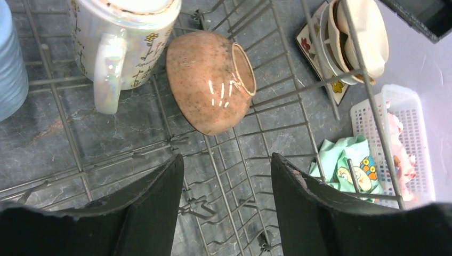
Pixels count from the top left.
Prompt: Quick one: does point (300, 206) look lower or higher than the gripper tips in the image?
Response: lower

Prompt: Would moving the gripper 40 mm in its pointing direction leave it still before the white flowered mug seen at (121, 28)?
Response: yes

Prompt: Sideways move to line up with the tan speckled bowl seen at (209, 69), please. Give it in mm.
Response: left: 17 mm

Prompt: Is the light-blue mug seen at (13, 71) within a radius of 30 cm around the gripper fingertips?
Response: yes

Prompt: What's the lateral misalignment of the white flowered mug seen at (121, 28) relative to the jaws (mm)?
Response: left: 78 mm

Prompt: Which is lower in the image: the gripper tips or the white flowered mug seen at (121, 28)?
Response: the gripper tips

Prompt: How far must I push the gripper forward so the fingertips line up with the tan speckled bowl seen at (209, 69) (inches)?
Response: approximately 4.5 in

